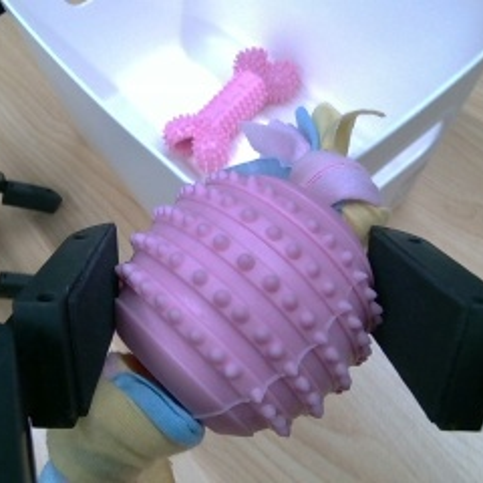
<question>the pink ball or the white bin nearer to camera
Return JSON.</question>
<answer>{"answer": "pink ball"}</answer>
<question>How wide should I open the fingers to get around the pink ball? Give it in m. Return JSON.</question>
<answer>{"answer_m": 0.050}</answer>
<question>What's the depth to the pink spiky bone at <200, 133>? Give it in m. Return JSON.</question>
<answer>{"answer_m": 0.317}</answer>
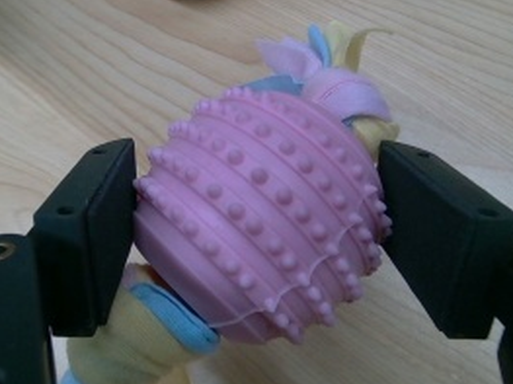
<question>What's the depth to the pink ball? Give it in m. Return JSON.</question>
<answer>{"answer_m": 0.075}</answer>
